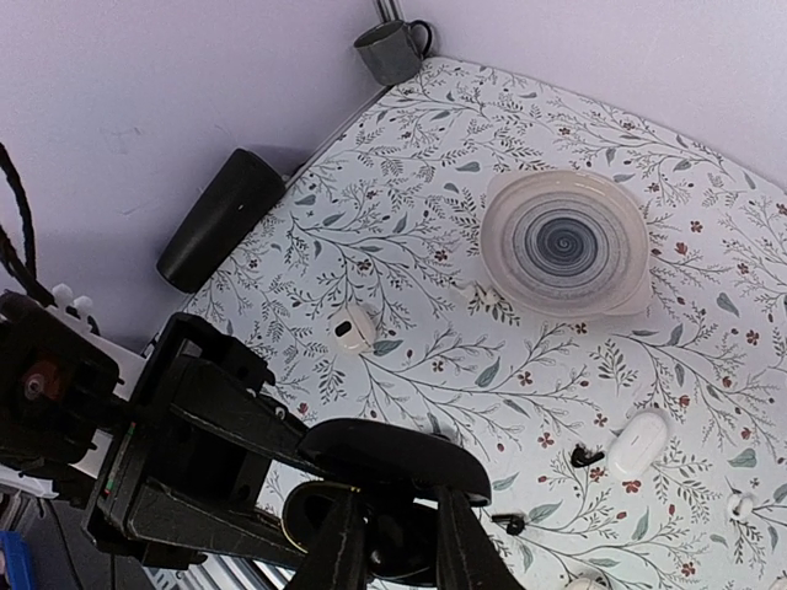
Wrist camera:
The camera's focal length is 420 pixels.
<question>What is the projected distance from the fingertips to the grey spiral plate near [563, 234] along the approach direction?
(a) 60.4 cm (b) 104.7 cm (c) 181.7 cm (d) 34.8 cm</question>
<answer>d</answer>
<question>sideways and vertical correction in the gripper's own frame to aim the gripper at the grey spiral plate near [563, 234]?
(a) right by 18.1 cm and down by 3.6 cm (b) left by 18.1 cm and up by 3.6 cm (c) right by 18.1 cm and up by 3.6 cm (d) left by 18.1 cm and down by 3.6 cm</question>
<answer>a</answer>
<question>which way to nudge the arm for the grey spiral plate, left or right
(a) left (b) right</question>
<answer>b</answer>
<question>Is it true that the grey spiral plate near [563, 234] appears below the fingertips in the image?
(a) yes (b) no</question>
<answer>b</answer>
